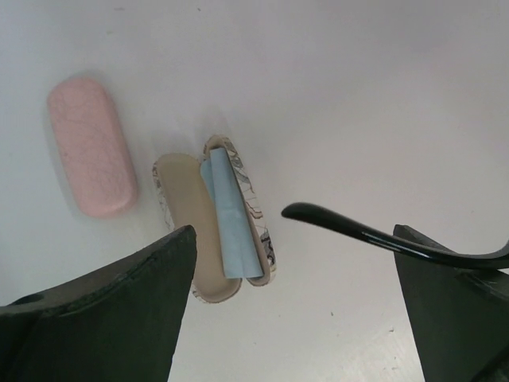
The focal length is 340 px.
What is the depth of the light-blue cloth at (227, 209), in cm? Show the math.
Actual size ≈ 13.8 cm
Opposite edges: (211, 150), (245, 277)
Apparent size = √((245 − 211)² + (277 − 150)²) = 131 px
Depth = focal length × actual size ÷ apparent size = 340 × 13.8 ÷ 131 = 35.8 cm
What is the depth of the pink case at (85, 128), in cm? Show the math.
Actual size ≈ 15.7 cm
Opposite edges: (71, 79), (112, 215)
Apparent size = √((112 − 71)² + (215 − 79)²) = 142 px
Depth = focal length × actual size ÷ apparent size = 340 × 15.7 ÷ 142 = 37.6 cm
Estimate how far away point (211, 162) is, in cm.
36.6
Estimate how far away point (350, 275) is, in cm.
36.7
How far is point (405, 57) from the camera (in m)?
0.399
